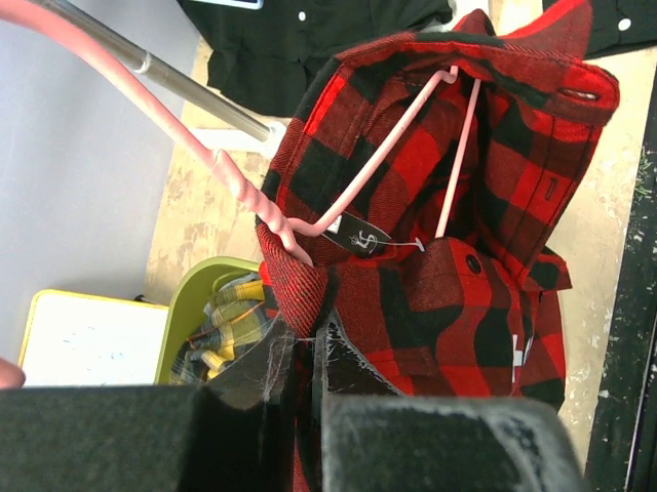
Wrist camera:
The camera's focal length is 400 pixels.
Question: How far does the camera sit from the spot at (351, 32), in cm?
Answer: 55.1 cm

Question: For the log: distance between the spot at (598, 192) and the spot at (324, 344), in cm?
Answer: 44.9 cm

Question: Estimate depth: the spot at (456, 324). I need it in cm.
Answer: 21.2 cm

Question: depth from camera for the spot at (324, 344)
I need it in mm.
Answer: 104 mm

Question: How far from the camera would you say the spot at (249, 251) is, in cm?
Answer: 62.5 cm

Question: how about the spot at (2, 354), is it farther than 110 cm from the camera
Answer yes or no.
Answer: no

